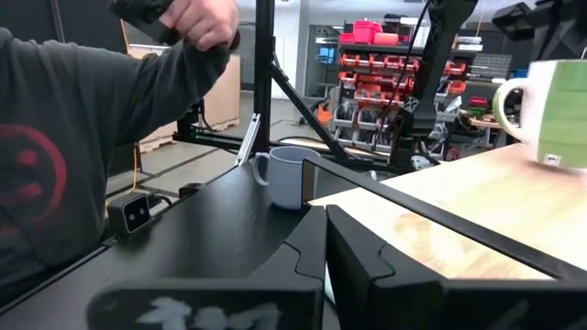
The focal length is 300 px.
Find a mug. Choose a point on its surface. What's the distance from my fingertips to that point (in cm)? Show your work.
Where the fingertips would meet: at (323, 215), depth ≈ 10.9 cm
Mug: at (284, 170), depth ≈ 47.0 cm
Forward = object depth − fingertip depth = 47.0 − 10.9 = 36.1 cm
Right of the fingertips ≈ -2.6 cm
Down from the fingertips ≈ -1.1 cm
Total distance = √(forward² + right² + down²) = √(36.1² + (-2.6)² + (-1.1)²) = 36.2 cm
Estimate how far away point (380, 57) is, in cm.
212.3
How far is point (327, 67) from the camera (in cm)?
480.8
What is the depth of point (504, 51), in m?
3.230
